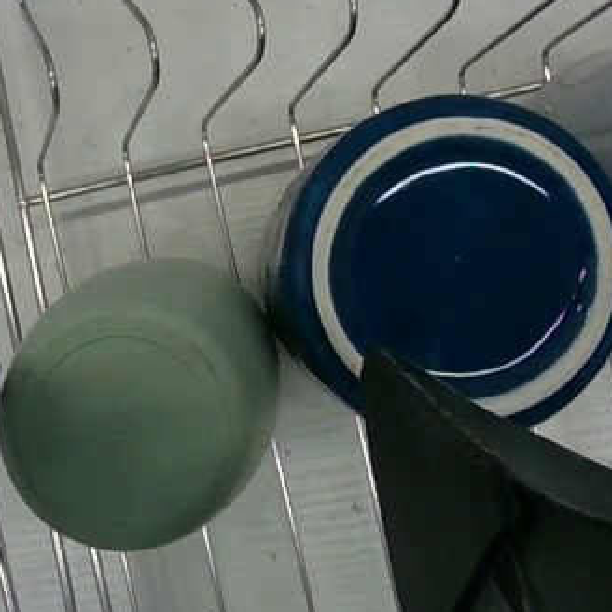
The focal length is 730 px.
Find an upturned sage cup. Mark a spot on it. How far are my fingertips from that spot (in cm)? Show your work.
Where the fingertips would meet: pixel (173, 404), depth: about 14.8 cm
Upturned sage cup: pixel (140, 428), depth: about 14.5 cm
Forward = object depth - fingertip depth = 14.5 - 14.8 = -0.3 cm
Right of the fingertips: about -0.6 cm
Down from the fingertips: about 0.4 cm
Distance = sqrt(forward^2 + right^2 + down^2) = sqrt((-0.3)^2 + (-0.6)^2 + 0.4^2) = 0.8 cm
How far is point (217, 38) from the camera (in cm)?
28.2
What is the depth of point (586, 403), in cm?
26.9
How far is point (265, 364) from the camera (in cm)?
17.4
